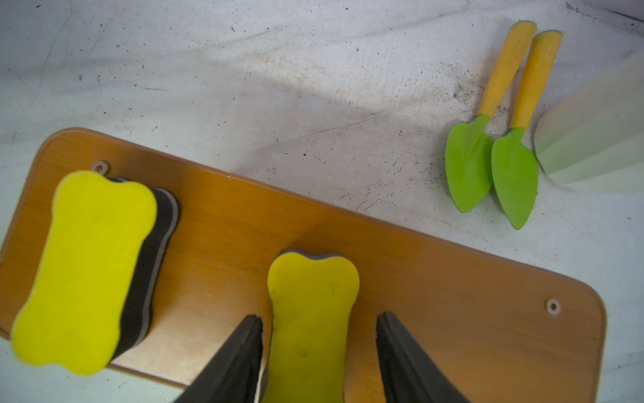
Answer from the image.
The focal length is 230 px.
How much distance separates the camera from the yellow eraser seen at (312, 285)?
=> 9.2 cm.
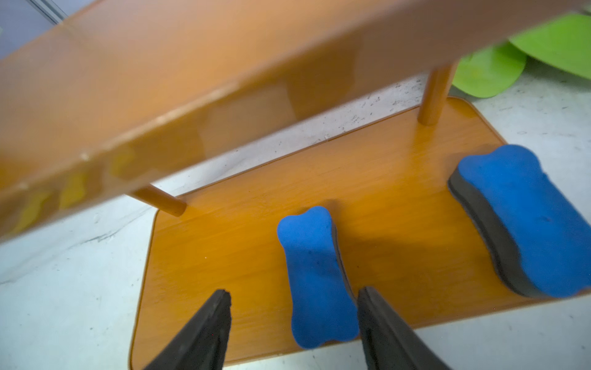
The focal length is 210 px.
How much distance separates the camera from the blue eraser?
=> 12.0 cm.
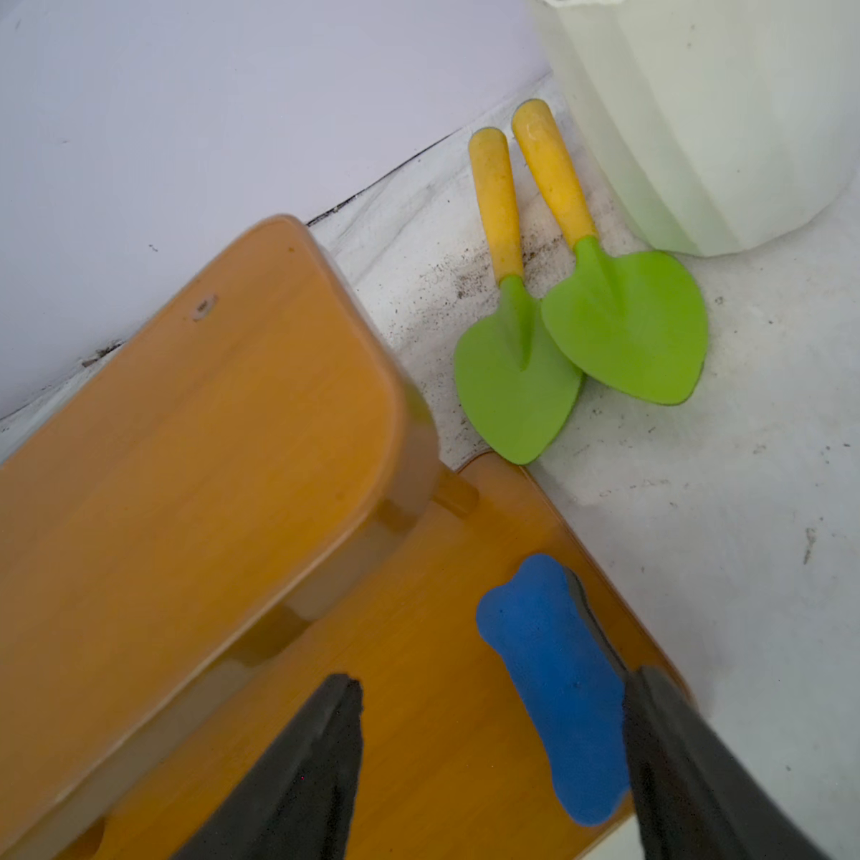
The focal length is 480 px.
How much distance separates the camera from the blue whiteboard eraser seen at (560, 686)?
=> 15.3 cm.
